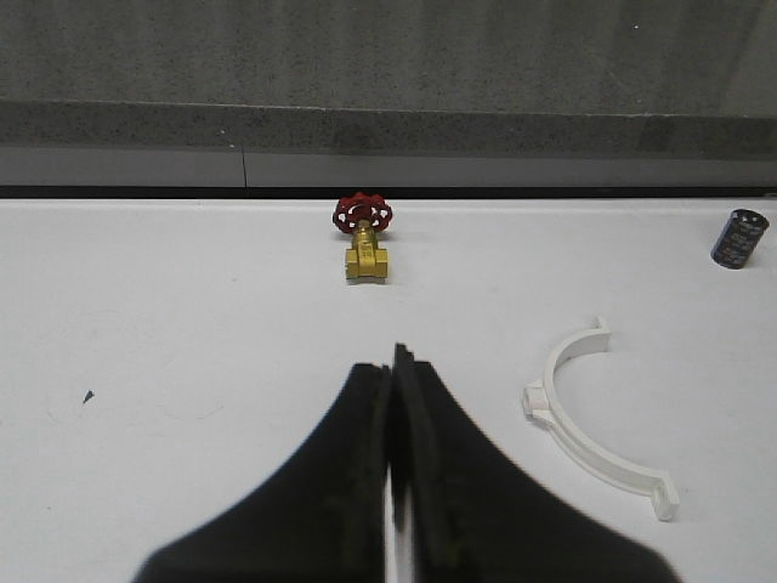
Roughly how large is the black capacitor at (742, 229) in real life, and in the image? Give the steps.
True span ≈ 5.3 cm
Edge pixels: (721, 265), (754, 211)
Apparent span = √((754 - 721)² + (265 - 211)²) = 63 px
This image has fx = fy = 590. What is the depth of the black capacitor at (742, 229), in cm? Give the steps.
Depth = focal length · true span / apparent span = 590 · 5.3 / 63 = 49.6 cm
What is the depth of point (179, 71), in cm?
55.3
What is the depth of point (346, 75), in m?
0.571
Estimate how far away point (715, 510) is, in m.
0.353
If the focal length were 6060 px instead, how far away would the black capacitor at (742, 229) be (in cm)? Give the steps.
Depth = focal length · true span / apparent span = 6060 · 5.3 / 63 = 509.8 cm
